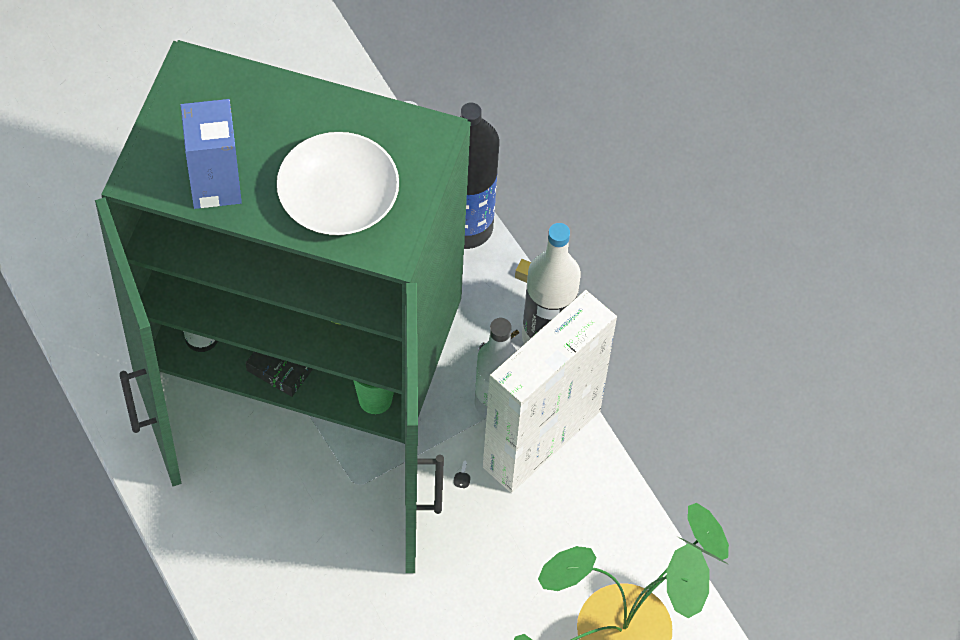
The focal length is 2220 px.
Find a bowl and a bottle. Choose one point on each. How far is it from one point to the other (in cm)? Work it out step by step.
Bowl: at (338, 183), depth ≈ 291.8 cm
Bottle: at (550, 282), depth ≈ 317.0 cm
Difference across the image ≈ 31.4 cm
Depth difference = 317.0 − 291.8 = 25.2 cm
Distance = √(difference across the image² + depth difference²) = √(31.4² + 25.2²) = 40.3 cm
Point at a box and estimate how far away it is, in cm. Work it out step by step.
Position in the image: (211, 153)
Edges: (186, 156), (235, 151)
Span in pixels = √((235 − 186)² + (156 − 151)²) = 49 px
Physical span ≈ 6.3 cm
Depth = focal length × physical span ÷ span in pixels = 2220 × 6.3 ÷ 49 = 285.4 cm
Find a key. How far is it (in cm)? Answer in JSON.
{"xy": [462, 477], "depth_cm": 324.2}
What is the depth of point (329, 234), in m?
2.884
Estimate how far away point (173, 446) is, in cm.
311.2
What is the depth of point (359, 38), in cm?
443.6
